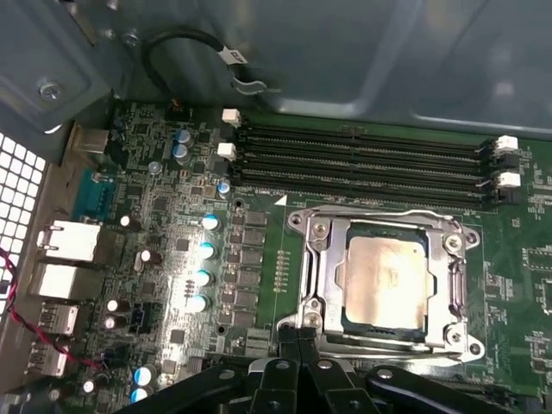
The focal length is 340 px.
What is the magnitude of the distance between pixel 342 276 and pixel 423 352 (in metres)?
0.053

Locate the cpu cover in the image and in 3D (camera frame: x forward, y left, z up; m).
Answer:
(449,285), at (0.171, -0.088, -0.037)

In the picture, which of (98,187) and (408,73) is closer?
(408,73)

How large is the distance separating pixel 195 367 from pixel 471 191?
0.559ft

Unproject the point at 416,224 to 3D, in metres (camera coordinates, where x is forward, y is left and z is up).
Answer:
(0.180, -0.075, -0.007)

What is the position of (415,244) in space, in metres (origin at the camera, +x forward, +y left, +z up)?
(0.174, -0.072, -0.017)

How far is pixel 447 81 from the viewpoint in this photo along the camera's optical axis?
16.1 centimetres

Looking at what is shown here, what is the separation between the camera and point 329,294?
0.170 metres

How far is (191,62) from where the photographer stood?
0.548 feet

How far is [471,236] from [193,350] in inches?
6.19

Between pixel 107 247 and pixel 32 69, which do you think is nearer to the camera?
pixel 32 69

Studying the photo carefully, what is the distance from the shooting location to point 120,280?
0.580 ft

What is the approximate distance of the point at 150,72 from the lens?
16.4cm

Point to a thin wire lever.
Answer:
[379,211]

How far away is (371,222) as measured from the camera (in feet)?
0.592

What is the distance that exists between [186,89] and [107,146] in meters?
0.053

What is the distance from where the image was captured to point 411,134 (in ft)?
0.643

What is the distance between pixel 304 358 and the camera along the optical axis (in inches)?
4.83

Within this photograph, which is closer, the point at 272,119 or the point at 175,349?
the point at 175,349
